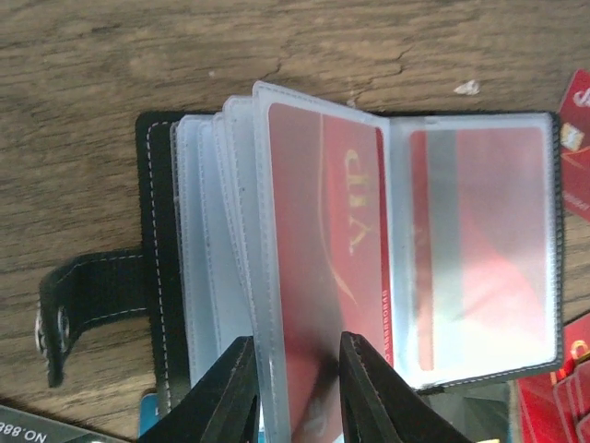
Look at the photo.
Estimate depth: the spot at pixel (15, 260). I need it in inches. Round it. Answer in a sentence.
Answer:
The spot at pixel (15, 260) is at a depth of 4 in.
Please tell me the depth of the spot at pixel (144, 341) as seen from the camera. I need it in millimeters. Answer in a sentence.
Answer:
Seen from the camera, the spot at pixel (144, 341) lies at a depth of 115 mm.
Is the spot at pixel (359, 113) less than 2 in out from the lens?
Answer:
no
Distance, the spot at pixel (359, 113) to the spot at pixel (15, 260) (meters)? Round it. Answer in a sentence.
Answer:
The segment joining the spot at pixel (359, 113) and the spot at pixel (15, 260) has a length of 0.11 m.
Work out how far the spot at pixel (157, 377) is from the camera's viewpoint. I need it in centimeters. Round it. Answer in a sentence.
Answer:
The distance between the lens and the spot at pixel (157, 377) is 11 cm.
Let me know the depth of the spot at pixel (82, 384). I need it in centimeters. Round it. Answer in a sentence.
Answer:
Along the camera's viewing axis, the spot at pixel (82, 384) is 11 cm out.
